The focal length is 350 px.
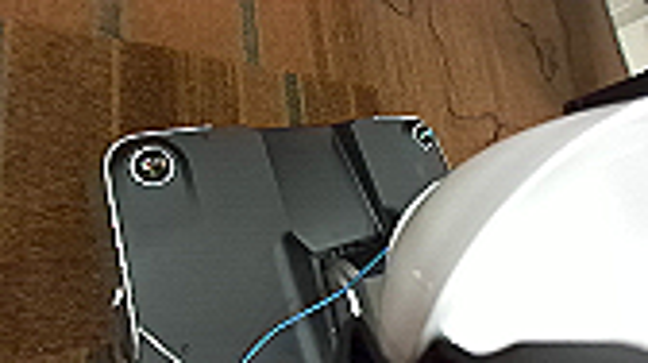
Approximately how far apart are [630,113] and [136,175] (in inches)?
19.18

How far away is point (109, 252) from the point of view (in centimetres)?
43.7

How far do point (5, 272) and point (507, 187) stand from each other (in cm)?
75.8

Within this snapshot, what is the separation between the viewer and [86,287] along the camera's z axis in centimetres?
62.4

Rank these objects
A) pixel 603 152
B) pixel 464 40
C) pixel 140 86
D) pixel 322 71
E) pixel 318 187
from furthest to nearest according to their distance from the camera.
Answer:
pixel 464 40 → pixel 322 71 → pixel 140 86 → pixel 318 187 → pixel 603 152

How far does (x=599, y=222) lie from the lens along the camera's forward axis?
0.512 ft

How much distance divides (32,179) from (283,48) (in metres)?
0.664

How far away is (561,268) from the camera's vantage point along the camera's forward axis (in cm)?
15.6

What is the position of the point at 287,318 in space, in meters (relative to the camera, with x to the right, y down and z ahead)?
(-0.050, 0.188, 0.481)

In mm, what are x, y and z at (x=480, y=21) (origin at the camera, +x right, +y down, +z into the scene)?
(735, -755, 1644)

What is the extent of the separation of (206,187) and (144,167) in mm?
82

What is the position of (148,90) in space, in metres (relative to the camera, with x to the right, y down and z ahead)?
(-0.385, -0.200, 0.768)

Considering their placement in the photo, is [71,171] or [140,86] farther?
[140,86]

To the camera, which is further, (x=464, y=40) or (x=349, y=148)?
(x=464, y=40)

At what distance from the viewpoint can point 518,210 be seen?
0.153m

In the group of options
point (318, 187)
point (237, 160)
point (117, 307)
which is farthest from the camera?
point (318, 187)

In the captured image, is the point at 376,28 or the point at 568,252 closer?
the point at 568,252

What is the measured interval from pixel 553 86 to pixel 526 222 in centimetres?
212.1

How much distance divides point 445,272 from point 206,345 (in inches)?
15.84

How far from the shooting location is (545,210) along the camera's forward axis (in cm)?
15.5

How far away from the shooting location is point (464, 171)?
6.11 inches

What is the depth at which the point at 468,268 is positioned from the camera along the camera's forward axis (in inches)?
4.66

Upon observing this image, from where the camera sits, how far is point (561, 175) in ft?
0.491
